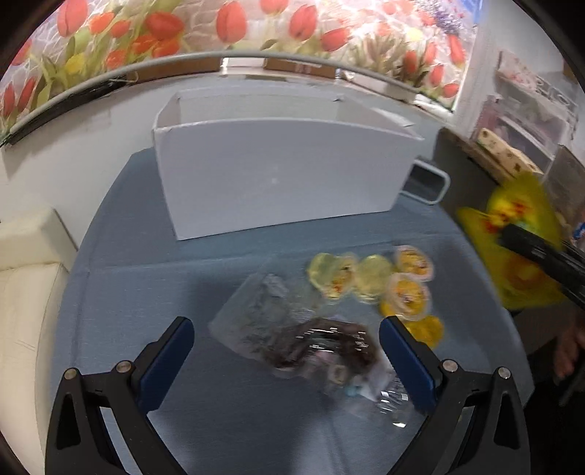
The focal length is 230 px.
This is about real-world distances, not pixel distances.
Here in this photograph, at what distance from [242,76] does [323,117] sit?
0.199 meters

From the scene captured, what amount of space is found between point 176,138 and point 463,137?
803 millimetres

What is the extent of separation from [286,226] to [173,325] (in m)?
0.177

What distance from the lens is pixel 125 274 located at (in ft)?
0.576

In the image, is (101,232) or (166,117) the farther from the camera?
(101,232)

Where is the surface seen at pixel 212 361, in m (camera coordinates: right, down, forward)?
(-0.056, 0.080, 0.145)

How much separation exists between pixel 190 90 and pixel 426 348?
388 millimetres

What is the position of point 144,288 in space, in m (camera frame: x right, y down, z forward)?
(-0.130, 0.033, 0.171)

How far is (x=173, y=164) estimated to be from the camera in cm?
15.0

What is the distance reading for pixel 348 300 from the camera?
0.196 m

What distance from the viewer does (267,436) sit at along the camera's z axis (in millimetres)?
115

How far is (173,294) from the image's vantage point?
0.174 meters

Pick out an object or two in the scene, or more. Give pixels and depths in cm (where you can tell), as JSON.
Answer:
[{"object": "white box", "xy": [277, 182], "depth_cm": 20.2}, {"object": "cream sofa", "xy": [26, 277]}, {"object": "blue table", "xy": [146, 292], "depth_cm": 16.9}, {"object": "bag", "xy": [512, 255]}]

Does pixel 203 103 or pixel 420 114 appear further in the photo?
pixel 420 114

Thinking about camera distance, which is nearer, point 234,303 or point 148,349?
point 148,349

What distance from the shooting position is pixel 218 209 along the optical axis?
20.2cm

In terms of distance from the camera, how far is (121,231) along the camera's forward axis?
207mm

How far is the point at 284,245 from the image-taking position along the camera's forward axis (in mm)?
229
